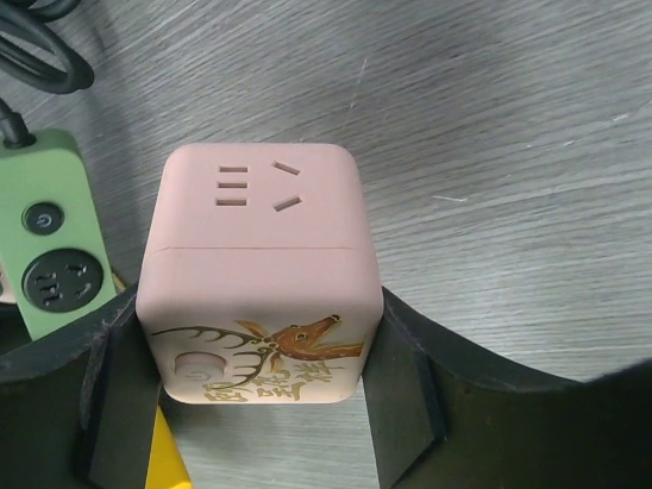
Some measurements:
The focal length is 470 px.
<question>In 3D, how far are the fingertips from the pink cube adapter near (258, 243)?
A. 44 millimetres
B. 22 millimetres
C. 11 millimetres
D. 6 millimetres</question>
<answer>A</answer>
